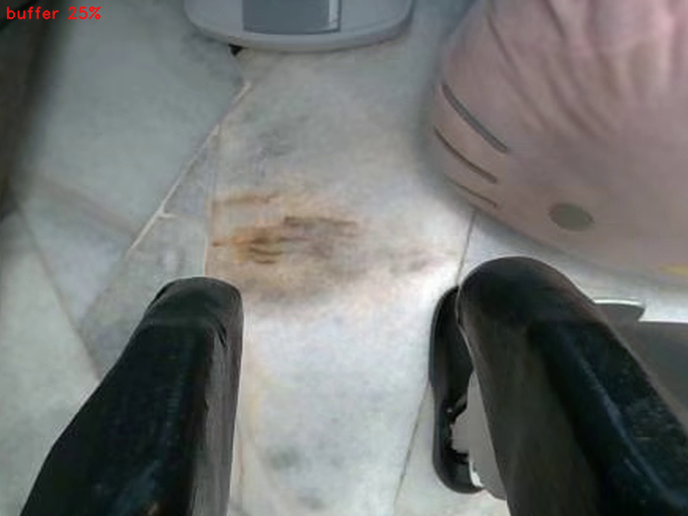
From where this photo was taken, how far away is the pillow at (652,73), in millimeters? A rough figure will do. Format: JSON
{"result_mm": 356}

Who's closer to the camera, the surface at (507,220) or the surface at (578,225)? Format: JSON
{"result": "surface at (578,225)"}

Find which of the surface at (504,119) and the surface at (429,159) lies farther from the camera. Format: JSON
{"result": "surface at (429,159)"}

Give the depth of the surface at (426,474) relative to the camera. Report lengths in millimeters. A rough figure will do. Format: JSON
{"result_mm": 623}

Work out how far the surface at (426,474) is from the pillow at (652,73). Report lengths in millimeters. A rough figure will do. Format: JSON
{"result_mm": 418}

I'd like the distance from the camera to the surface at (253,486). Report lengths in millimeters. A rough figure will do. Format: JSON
{"result_mm": 638}

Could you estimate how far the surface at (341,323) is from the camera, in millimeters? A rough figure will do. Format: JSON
{"result_mm": 629}

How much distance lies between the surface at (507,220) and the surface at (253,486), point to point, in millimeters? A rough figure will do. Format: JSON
{"result_mm": 359}

